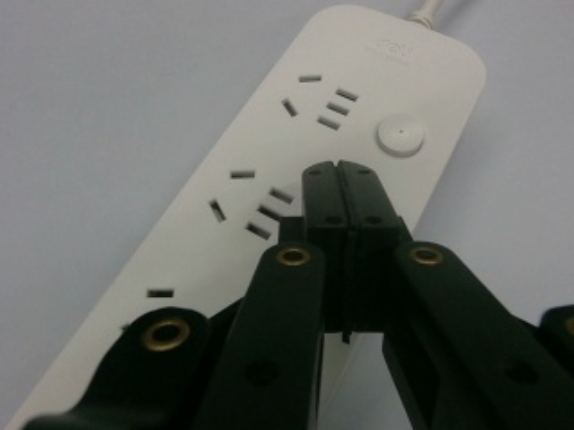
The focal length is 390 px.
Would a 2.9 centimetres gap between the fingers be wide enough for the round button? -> Yes.
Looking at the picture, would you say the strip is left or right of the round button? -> Left.
